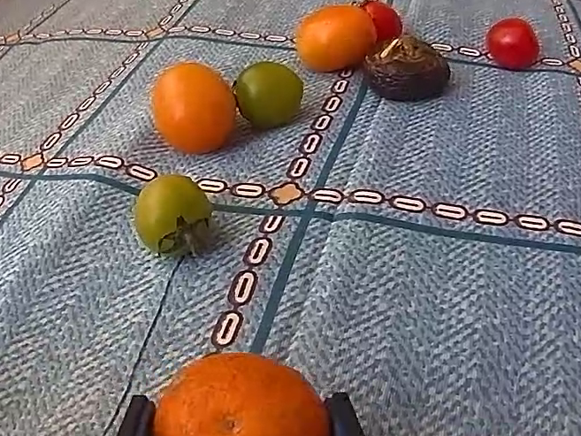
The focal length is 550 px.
Would a robot that believes the red tomato @ (511, 42) is further right than the orange fruit @ (193, 108) in this view be mistaken? Format: JSON -> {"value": "no"}
If the lone green tomato @ (171, 214) and the red tomato @ (511, 42) were packed into a tray keeping their left-to-right order from the photo, which end would the red tomato @ (511, 42) go in, left or right? Format: JSON -> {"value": "right"}
Packing a shelf left to right in the order shown in the photo, does the lone green tomato @ (171, 214) go in after or before the dark wrinkled fruit @ (409, 68)? Format: JSON -> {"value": "before"}
If a cover slid in from the right edge of the image, would the orange fruit @ (193, 108) be hidden before or after the dark wrinkled fruit @ (409, 68)? Format: JSON -> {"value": "after"}
